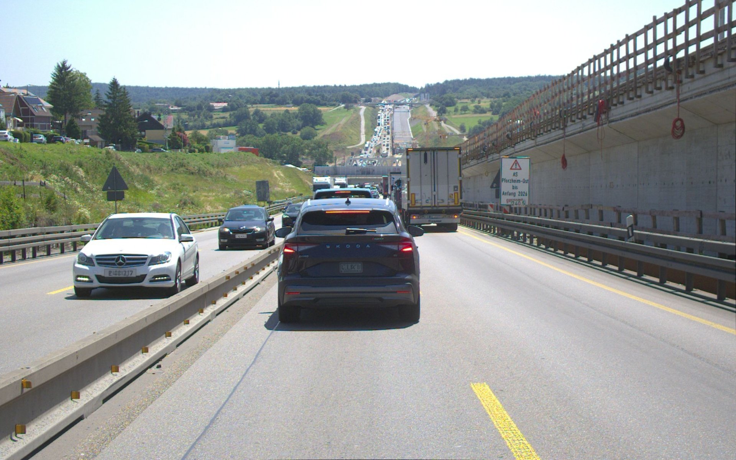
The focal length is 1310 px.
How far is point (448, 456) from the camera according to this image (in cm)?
788

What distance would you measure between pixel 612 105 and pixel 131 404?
34620mm

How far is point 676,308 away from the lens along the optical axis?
18819mm

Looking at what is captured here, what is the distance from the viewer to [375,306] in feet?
52.1

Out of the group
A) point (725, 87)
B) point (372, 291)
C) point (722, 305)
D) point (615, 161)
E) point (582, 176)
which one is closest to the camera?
point (372, 291)

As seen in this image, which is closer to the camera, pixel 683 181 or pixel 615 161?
pixel 683 181

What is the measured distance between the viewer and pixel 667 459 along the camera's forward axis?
25.8 ft

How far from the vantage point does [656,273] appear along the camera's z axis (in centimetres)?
2648

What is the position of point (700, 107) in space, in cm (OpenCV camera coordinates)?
(842, -296, 3306)

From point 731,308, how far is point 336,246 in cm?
647

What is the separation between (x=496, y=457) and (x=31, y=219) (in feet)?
124

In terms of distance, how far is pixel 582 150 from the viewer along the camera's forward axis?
57.2 meters

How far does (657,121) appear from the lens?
39.0 meters

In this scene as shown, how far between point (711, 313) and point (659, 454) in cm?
1056

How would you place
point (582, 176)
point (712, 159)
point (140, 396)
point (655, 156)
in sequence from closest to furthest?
point (140, 396) → point (712, 159) → point (655, 156) → point (582, 176)

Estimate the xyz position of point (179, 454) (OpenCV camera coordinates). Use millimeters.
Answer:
(-1139, 1390, 8021)

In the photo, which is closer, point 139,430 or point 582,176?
point 139,430

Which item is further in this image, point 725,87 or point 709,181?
point 709,181

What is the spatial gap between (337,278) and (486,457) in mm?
7915

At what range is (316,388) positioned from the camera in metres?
10.9

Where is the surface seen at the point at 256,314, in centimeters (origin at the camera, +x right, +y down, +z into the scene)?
(-152, 122, 1819)

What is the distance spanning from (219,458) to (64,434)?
1.29 meters

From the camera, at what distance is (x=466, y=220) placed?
6417cm
